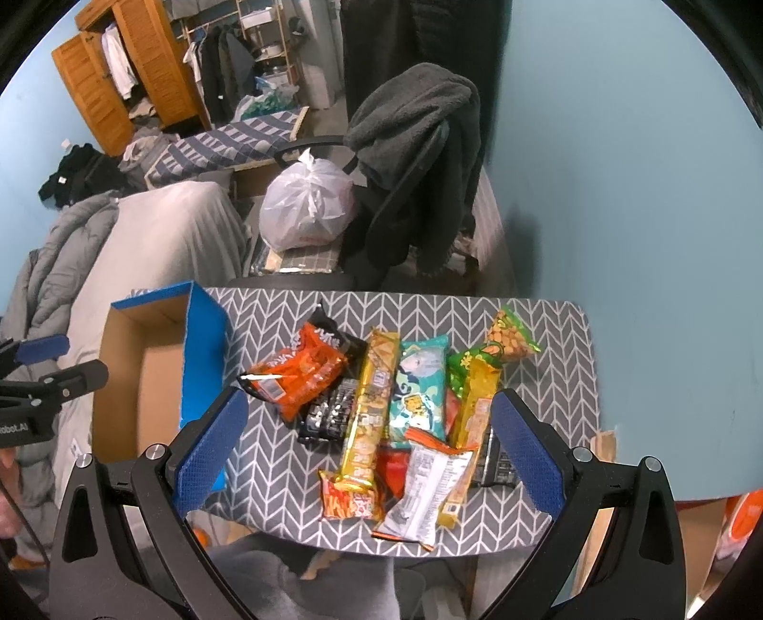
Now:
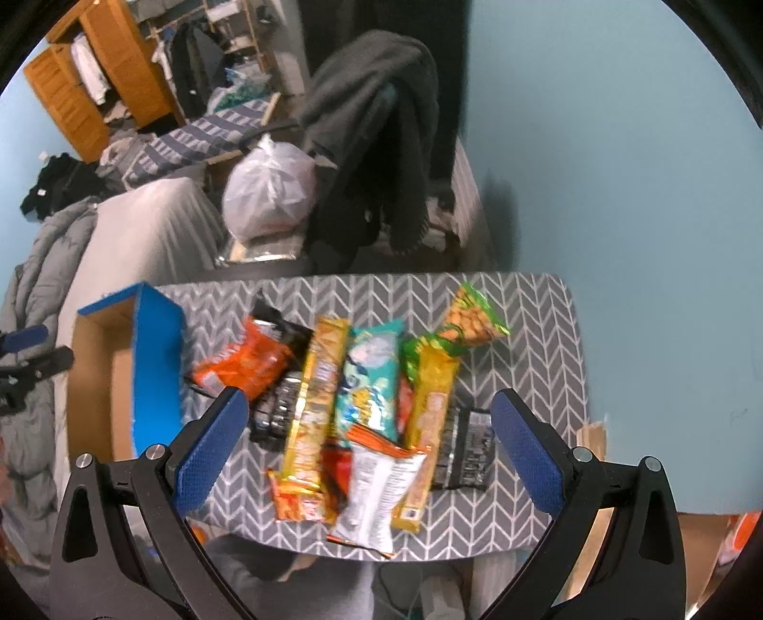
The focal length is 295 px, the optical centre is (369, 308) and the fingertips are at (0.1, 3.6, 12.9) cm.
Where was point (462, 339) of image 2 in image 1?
[502, 355]
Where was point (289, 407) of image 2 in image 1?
[344, 410]
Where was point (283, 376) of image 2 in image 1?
[337, 382]
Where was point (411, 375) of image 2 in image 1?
[454, 385]
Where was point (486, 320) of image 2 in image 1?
[521, 339]
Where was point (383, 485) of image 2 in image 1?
[438, 479]
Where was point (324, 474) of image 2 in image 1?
[376, 473]
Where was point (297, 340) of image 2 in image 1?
[351, 349]
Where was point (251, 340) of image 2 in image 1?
[308, 347]
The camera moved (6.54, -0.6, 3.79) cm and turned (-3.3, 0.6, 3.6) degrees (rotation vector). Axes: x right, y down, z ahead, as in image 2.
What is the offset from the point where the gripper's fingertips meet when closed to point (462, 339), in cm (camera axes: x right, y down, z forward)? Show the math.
In image 1: (502, 355)
Lens distortion: too large to triangulate
Estimated depth ≈ 30.8 cm
Right of the camera ≈ 10.1 cm
Down from the camera ≈ 3.4 cm
From the fingertips = (right, down, depth) - fingertips = (10.1, 3.4, 30.8) - (0.1, 3.6, 12.9) = (10.0, -0.2, 17.9) cm
Would the fingertips close on that exact spot? no
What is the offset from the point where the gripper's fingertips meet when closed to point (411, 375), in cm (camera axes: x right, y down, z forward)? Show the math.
In image 1: (454, 385)
Lens distortion: too large to triangulate
Estimated depth ≈ 34.8 cm
Right of the camera ≈ 5.1 cm
Down from the camera ≈ 8.1 cm
From the fingertips = (right, down, depth) - fingertips = (5.1, 8.1, 34.8) - (0.1, 3.6, 12.9) = (5.0, 4.5, 21.9) cm
Would the fingertips close on that exact spot? no
